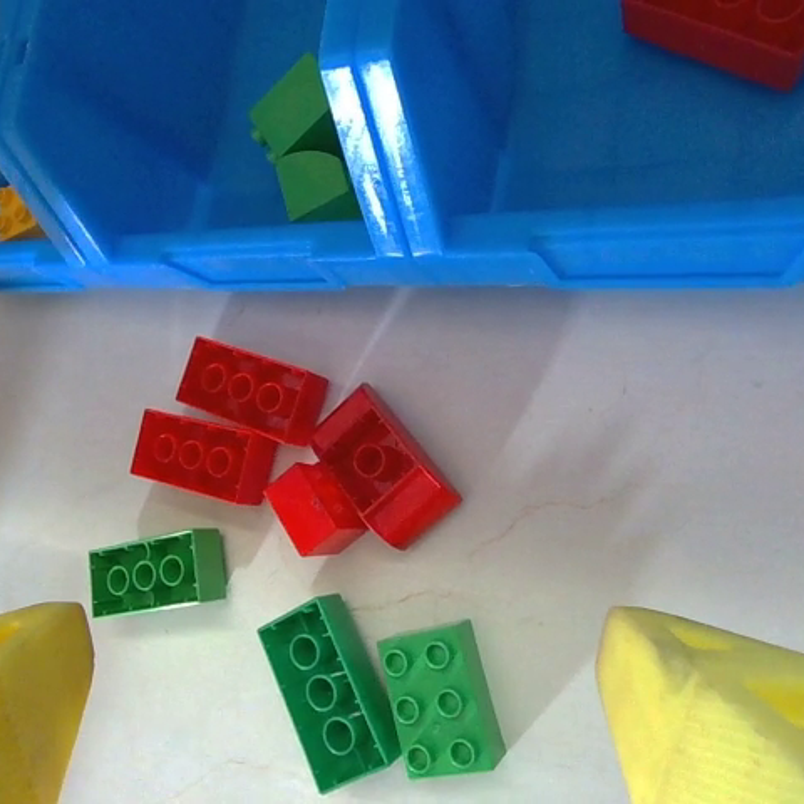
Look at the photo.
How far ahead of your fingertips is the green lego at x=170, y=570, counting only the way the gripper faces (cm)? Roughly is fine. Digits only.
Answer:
16
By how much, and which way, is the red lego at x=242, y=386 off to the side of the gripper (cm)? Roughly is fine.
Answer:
left 4
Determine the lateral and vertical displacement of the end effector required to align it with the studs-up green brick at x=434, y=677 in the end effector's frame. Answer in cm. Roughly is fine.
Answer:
right 3 / down 12
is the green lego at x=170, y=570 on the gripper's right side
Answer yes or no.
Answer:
no
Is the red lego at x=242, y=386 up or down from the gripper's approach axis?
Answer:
down
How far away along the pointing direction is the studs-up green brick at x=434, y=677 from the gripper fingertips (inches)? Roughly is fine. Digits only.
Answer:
4
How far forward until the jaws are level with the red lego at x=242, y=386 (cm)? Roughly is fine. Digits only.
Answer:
19
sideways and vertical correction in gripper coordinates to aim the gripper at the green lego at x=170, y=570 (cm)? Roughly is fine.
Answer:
left 8 / down 13
